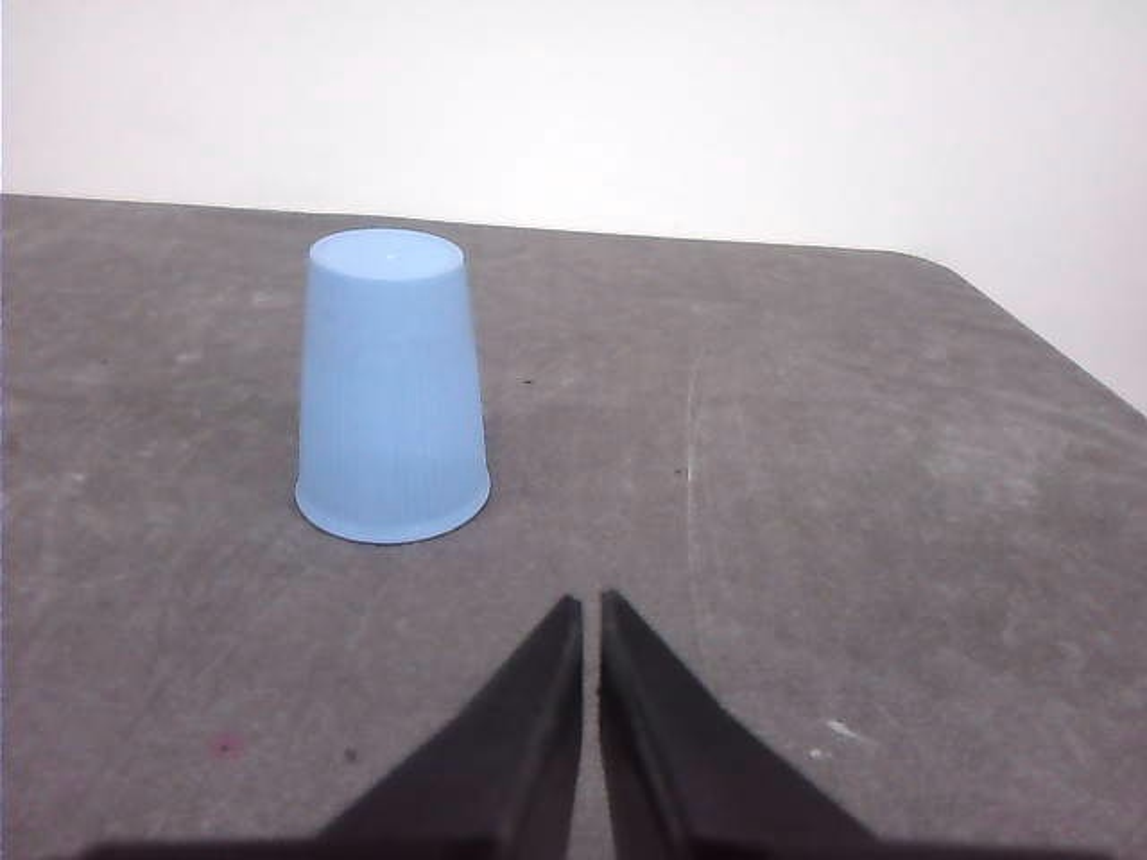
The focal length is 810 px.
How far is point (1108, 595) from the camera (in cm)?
34.1
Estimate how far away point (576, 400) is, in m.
0.445
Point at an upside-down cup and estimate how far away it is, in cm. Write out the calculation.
Location: (391, 384)
Endpoints: (393, 230), (393, 543)
Size in the image = 543 − 230 = 313 px
Real size ≈ 12.5 cm
Distance = focal length × real size / size in the image = 810 × 12.5 / 313 = 32.3 cm
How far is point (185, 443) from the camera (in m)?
0.374
